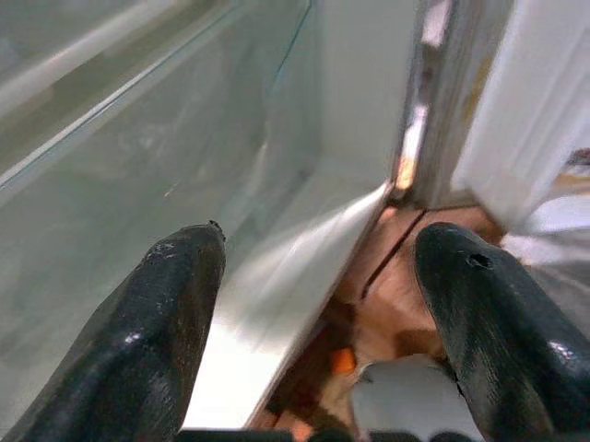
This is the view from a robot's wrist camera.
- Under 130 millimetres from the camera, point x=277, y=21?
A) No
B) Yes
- A) No
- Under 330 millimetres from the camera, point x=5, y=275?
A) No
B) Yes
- B) Yes
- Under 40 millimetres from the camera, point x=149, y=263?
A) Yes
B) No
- B) No
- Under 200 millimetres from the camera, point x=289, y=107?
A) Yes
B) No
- B) No
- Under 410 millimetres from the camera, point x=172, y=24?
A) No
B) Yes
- B) Yes
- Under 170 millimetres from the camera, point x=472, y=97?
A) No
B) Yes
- A) No
